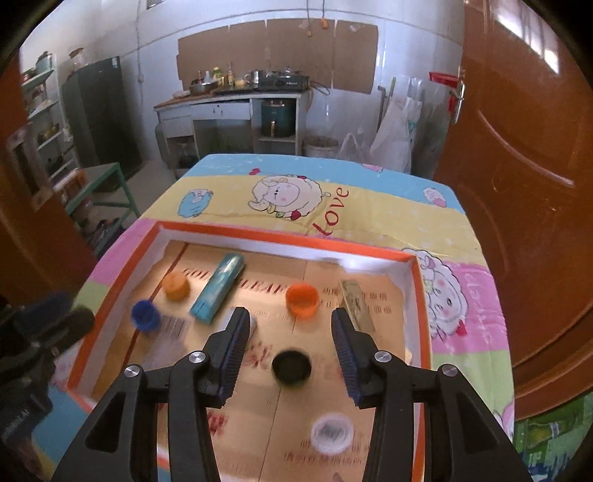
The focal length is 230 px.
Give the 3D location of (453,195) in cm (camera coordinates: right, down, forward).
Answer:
(31.8, -11.6, 36.1)

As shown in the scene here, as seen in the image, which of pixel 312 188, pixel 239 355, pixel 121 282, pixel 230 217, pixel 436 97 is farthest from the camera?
pixel 436 97

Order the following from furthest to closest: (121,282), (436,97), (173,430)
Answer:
(436,97) → (121,282) → (173,430)

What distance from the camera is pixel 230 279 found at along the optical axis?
0.211 metres

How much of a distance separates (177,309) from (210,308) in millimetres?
42

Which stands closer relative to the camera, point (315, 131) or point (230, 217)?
point (230, 217)

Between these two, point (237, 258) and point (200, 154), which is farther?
point (200, 154)

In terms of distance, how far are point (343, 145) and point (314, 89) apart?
832 mm

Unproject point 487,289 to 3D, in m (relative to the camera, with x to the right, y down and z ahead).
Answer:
(0.254, 0.046, 0.213)

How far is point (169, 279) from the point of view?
20.6cm

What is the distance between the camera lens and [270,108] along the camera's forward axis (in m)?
1.370

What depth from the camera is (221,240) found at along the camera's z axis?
0.243 metres

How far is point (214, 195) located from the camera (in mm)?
334

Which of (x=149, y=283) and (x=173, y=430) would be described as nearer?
(x=173, y=430)

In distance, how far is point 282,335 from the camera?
0.601 ft

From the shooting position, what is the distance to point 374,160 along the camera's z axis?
51.28 inches

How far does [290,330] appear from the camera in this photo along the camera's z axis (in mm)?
186

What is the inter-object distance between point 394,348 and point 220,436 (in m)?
0.160

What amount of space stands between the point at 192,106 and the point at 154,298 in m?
1.691

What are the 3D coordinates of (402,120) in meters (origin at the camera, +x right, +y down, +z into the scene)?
(0.594, -0.720, 0.977)

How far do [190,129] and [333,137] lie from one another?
119.5 cm

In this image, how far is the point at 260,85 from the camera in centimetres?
123.2

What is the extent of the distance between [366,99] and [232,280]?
1.912 meters
